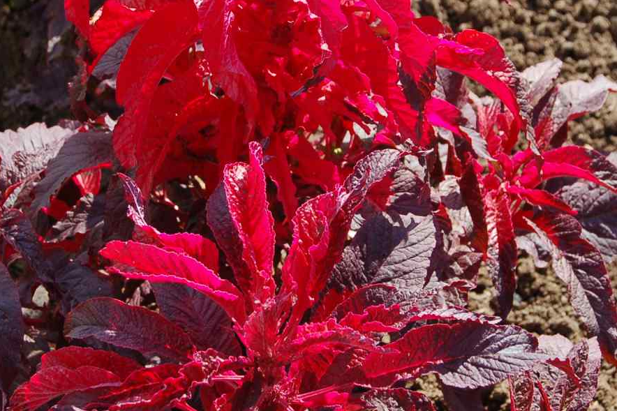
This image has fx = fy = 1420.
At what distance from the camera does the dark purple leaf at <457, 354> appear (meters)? 0.884 m
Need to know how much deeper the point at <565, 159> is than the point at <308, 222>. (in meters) 0.184 m
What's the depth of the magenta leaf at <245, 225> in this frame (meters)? 0.856 m
